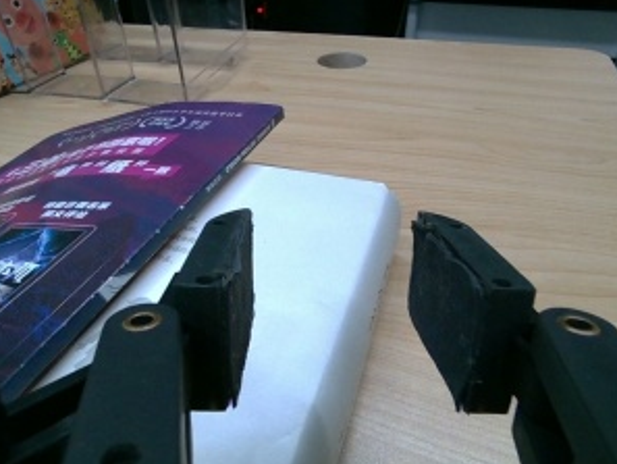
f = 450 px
<question>Depth to the spot at pixel (206, 57), please. Report lengths in millimeters. Digits only.</question>
<answer>398</answer>
<question>Need the closer of the spot at pixel (347, 271) and the spot at pixel (208, 327) to the camera.</question>
<answer>spot at pixel (208, 327)</answer>
<question>Tell me how far into the scene the spot at pixel (208, 144) sits, measured from the camera. Report lengths in millimeters. Digits only.</question>
<answer>218</answer>
<question>The spot at pixel (333, 406): less than 290 mm from camera?</question>
<answer>Yes</answer>
<question>Tell me the distance between the spot at pixel (435, 94) and the spot at pixel (333, 406). Report lengths in millimeters. Digits only.</question>
<answer>317</answer>
<question>Am I right that the spot at pixel (38, 286) is closer to the camera than the spot at pixel (435, 94), or not?</question>
<answer>Yes</answer>
